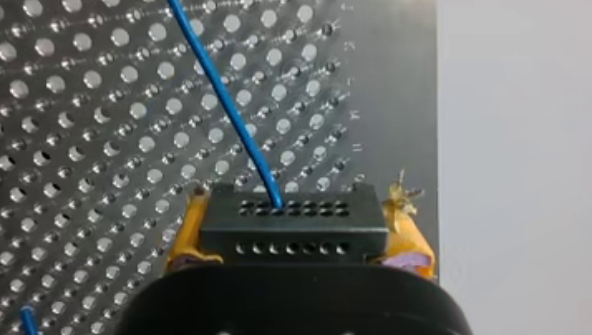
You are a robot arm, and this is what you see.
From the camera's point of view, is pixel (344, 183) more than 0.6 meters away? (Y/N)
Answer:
N
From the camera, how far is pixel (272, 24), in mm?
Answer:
303 millimeters
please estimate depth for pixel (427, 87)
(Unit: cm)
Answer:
32.3 centimeters
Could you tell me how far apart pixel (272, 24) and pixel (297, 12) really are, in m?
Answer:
0.016 meters
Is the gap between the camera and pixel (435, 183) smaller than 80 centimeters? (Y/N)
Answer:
Y
